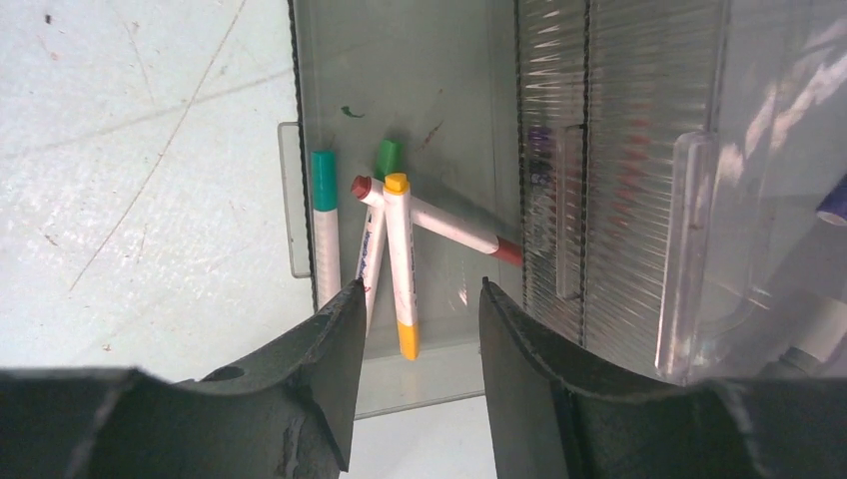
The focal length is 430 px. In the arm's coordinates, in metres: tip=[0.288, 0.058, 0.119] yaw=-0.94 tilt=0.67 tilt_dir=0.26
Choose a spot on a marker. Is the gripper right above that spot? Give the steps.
Marker: pixel (396, 189)
Going straight down, the gripper lands at: (376, 225)
Gap right in the image ≈ 0.005 m
Gap up in the image ≈ 0.024 m
Image right, in the arm's axes = (cos(yaw), sin(yaw)) = (cos(-0.94), sin(-0.94)) = (0.590, -0.808)
Image up, in the arm's axes = (-sin(yaw), cos(yaw)) = (0.808, 0.590)
Move = gap right · image right + gap up · image up = 0.005 · (0.590, -0.808) + 0.024 · (0.808, 0.590) = (0.022, 0.010) m
New position = tip + move = (0.288, 0.058) + (0.022, 0.010) = (0.310, 0.068) m
Distance to move = √(0.022² + 0.010²) = 0.024 m
Lined up (within 0.02 m)? 0.024 ≥ 0.02, so no
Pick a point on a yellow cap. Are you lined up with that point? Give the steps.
Yellow cap: pixel (407, 331)
Going straight down, the gripper lands at: (376, 225)
Gap right in the image ≈ 0.017 m
Gap up in the image ≈ -0.065 m
Image right, in the arm's axes = (cos(yaw), sin(yaw)) = (cos(-0.94), sin(-0.94)) = (0.590, -0.808)
Image up, in the arm's axes = (-sin(yaw), cos(yaw)) = (0.808, 0.590)
Move = gap right · image right + gap up · image up = 0.017 · (0.590, -0.808) + (-0.065) · (0.808, 0.590) = (-0.042, -0.052) m
New position = tip + move = (0.288, 0.058) + (-0.042, -0.052) = (0.246, 0.006) m
Distance to move = √((-0.042)² + (-0.052)²) = 0.067 m
Lined up (within 0.02 m)? 0.067 ≥ 0.02, so no
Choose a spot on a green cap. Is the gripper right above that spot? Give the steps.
Green cap: pixel (325, 189)
Going straight down, the gripper lands at: (376, 225)
Gap right in the image ≈ -0.026 m
Gap up in the image ≈ 0.022 m
Image right, in the arm's axes = (cos(yaw), sin(yaw)) = (cos(-0.94), sin(-0.94)) = (0.590, -0.808)
Image up, in the arm's axes = (-sin(yaw), cos(yaw)) = (0.808, 0.590)
Move = gap right · image right + gap up · image up = -0.026 · (0.590, -0.808) + 0.022 · (0.808, 0.590) = (0.002, 0.034) m
New position = tip + move = (0.288, 0.058) + (0.002, 0.034) = (0.290, 0.092) m
Distance to move = √(0.002² + 0.034²) = 0.034 m
Lined up (within 0.02 m)? 0.034 ≥ 0.02, so no
